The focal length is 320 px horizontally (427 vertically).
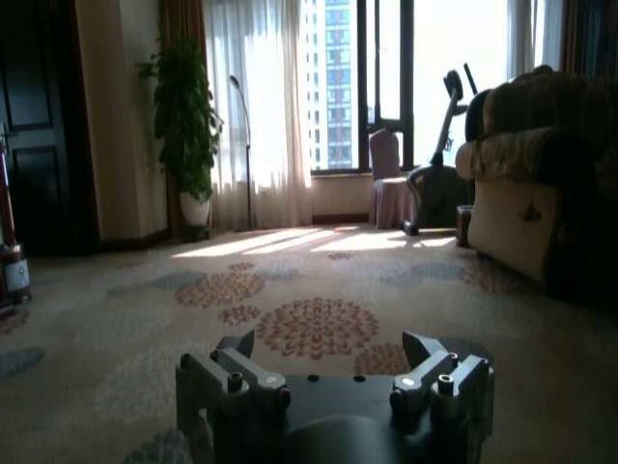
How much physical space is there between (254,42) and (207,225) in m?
1.857

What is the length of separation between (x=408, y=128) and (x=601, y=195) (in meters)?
2.859

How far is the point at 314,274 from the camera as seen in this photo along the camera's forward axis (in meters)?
2.216

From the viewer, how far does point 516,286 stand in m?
1.825

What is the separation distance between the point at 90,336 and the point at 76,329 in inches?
6.00

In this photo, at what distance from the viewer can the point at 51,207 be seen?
10.240 ft

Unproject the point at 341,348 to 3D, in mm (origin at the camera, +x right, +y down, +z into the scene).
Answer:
(115, 344, 1275)

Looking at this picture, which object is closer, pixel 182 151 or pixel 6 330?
pixel 6 330

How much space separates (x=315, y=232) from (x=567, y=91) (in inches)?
93.22

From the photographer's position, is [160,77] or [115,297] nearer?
[115,297]

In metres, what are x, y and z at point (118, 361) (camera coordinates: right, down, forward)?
(-0.787, 0.382, 1.263)

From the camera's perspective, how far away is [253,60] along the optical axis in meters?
3.997

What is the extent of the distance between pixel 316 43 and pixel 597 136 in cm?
307.7

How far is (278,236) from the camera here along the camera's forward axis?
354.1 cm

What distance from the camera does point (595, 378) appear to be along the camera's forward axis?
1.034 m

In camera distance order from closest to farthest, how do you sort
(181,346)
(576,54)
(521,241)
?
(181,346) < (521,241) < (576,54)

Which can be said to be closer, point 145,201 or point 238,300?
point 238,300

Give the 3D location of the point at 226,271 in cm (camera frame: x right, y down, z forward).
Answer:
(-64.7, 20.1, 235.1)

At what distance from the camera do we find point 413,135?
4267mm

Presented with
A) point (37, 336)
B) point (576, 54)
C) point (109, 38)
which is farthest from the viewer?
point (576, 54)

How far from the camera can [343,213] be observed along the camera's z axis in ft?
13.814

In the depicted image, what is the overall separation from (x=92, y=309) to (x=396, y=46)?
3.978 meters

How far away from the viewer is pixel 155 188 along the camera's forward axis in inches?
140.89
